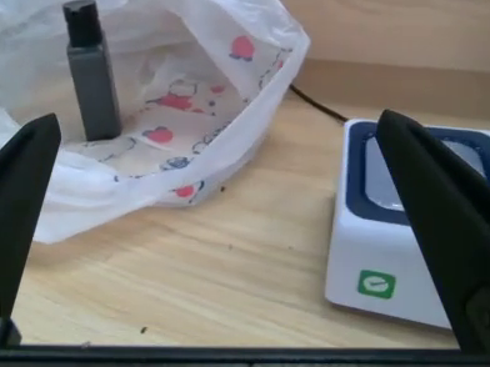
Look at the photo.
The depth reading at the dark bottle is 385 millimeters.
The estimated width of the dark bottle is 36 millimeters.
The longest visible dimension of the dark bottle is 134 millimeters.
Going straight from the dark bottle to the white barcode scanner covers 280 millimeters.
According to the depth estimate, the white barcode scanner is 216 millimeters from the camera.
